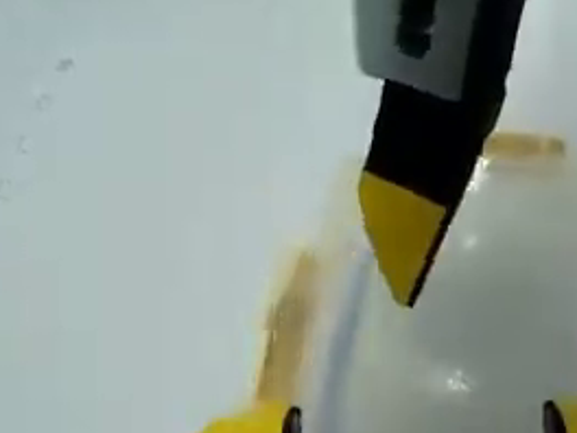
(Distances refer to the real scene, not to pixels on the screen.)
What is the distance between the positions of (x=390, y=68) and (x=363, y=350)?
15.7 cm

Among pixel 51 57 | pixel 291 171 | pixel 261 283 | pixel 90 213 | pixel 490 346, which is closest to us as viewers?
pixel 490 346

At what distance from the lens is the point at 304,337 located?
0.223 metres

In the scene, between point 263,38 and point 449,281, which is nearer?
point 449,281

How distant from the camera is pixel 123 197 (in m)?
0.294

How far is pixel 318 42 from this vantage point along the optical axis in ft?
0.995

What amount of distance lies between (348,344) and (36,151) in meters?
0.298

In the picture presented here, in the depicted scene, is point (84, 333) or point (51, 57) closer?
point (84, 333)

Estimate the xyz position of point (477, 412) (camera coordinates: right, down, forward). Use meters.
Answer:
(0.080, 0.090, 0.184)

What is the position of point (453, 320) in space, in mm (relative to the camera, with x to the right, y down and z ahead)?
(75, 50, 204)

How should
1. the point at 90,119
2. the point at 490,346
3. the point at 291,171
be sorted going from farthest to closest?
1. the point at 90,119
2. the point at 291,171
3. the point at 490,346

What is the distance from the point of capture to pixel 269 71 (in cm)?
30.4

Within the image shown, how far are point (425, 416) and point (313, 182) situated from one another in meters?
0.136

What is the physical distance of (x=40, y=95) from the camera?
0.381m

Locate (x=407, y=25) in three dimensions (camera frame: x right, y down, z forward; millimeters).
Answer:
(20, -35, 78)

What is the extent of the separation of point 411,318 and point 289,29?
0.718 ft

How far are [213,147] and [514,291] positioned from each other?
0.194 m

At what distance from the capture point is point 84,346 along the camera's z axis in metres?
0.258

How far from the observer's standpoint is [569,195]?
21.0cm

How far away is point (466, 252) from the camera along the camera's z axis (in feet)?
0.706

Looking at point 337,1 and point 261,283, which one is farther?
point 337,1

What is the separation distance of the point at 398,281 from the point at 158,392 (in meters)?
0.172

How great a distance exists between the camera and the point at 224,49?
0.327 meters
